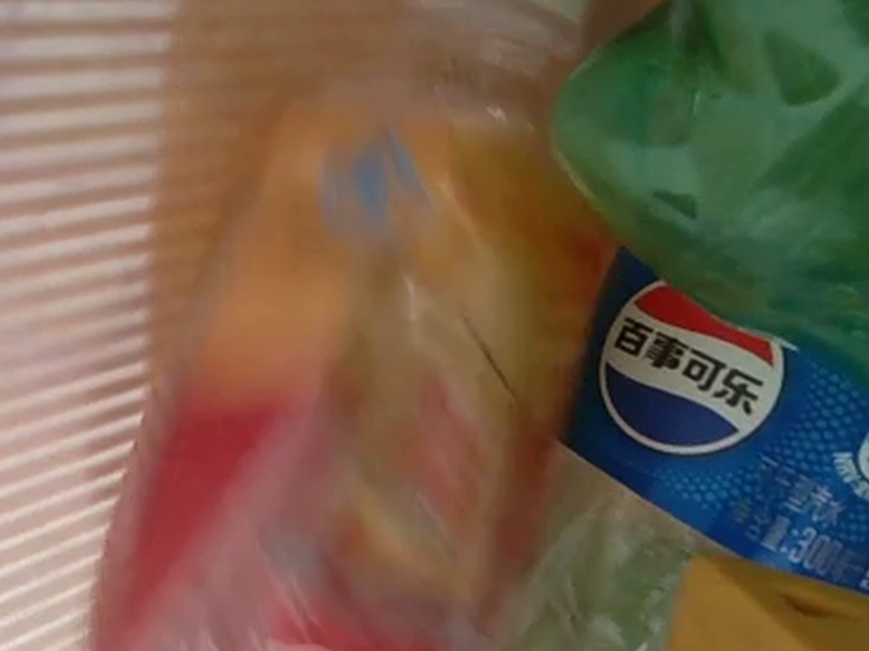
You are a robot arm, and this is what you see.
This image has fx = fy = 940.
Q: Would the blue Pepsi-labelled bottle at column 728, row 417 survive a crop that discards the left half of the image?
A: yes
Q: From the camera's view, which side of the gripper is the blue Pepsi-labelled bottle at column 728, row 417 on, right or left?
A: right
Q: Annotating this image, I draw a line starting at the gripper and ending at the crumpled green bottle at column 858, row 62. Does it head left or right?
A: right
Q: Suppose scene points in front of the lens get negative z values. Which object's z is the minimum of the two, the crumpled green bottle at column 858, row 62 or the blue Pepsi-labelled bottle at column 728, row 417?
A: the blue Pepsi-labelled bottle
